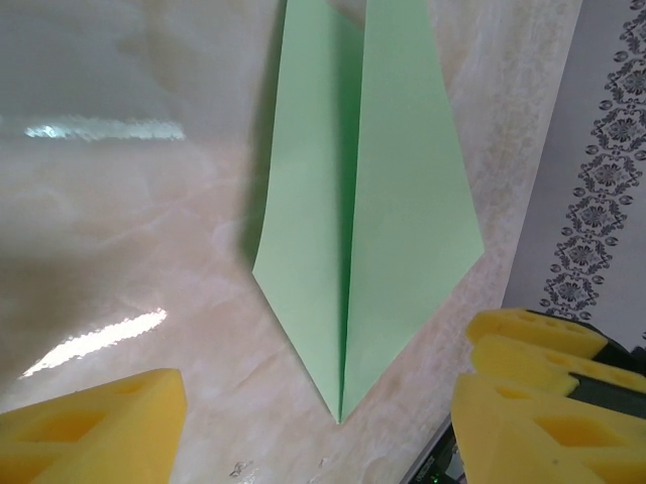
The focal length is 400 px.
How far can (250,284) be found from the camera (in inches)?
5.66

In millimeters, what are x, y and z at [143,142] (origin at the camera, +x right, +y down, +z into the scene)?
(-43, -26, 99)

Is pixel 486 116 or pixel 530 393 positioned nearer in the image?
pixel 530 393

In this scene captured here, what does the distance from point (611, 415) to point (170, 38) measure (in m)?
0.122

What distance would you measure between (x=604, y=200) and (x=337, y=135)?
1.835 ft

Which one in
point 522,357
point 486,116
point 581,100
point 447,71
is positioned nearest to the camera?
point 522,357

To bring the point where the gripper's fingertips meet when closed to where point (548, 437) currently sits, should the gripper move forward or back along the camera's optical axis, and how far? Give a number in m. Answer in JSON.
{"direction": "back", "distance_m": 0.032}

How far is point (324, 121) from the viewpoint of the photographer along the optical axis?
151 millimetres

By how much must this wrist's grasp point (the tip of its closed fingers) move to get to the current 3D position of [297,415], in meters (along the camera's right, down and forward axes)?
(-0.010, 0.050, 0.102)

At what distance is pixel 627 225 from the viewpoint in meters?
0.543

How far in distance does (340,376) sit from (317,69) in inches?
6.25

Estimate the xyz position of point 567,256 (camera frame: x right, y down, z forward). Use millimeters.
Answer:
(379, 17, 594)

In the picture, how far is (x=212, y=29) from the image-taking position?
0.104 m

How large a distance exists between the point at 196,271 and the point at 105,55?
63 millimetres

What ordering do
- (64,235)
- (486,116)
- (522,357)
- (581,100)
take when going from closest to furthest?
(64,235)
(522,357)
(486,116)
(581,100)

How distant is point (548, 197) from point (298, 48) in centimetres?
58.3

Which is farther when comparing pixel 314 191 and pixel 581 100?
pixel 581 100

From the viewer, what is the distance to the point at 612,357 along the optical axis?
0.171 m

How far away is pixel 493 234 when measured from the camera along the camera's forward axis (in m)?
0.407

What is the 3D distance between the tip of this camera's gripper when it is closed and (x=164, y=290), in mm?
54

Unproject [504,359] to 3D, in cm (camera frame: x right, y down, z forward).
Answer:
(7.2, 4.4, 15.1)

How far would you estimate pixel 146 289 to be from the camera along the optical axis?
4.36 inches

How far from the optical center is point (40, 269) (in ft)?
0.289

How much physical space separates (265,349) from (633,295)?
2.014 feet

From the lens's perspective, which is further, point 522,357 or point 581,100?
point 581,100

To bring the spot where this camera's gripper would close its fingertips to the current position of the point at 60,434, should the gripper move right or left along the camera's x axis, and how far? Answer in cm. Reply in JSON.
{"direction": "left", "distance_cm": 4.7}

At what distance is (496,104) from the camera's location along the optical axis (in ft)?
1.000
